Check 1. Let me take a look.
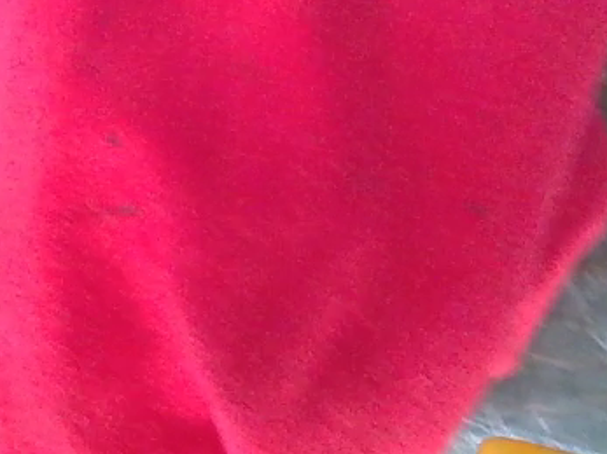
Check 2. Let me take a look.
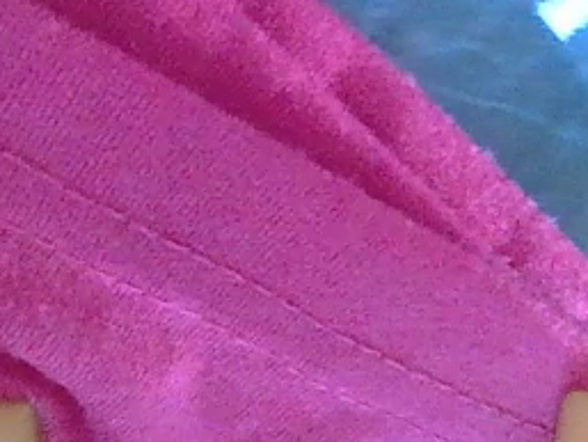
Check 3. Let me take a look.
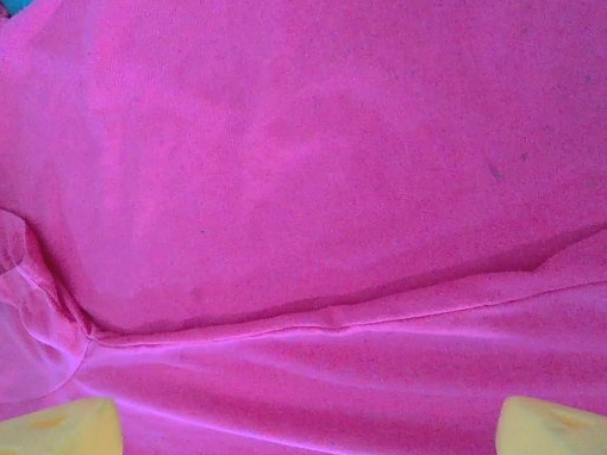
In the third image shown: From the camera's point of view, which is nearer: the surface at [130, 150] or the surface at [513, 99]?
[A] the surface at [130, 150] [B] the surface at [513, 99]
[B] the surface at [513, 99]

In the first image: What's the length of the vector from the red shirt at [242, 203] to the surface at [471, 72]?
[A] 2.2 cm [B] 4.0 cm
[B] 4.0 cm

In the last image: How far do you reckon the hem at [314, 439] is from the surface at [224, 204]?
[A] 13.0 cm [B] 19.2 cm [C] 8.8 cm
[A] 13.0 cm

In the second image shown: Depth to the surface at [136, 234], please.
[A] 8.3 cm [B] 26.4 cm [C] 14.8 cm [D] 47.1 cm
[A] 8.3 cm

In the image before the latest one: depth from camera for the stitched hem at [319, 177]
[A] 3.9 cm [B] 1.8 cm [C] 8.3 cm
[C] 8.3 cm

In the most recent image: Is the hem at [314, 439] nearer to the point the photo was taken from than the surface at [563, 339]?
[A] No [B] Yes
[A] No

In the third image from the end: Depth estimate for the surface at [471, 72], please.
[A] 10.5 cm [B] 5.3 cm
[A] 10.5 cm

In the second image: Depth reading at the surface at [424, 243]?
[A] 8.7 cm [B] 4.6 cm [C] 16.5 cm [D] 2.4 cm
[A] 8.7 cm

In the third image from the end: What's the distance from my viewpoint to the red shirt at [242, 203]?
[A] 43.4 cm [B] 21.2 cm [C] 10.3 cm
[C] 10.3 cm

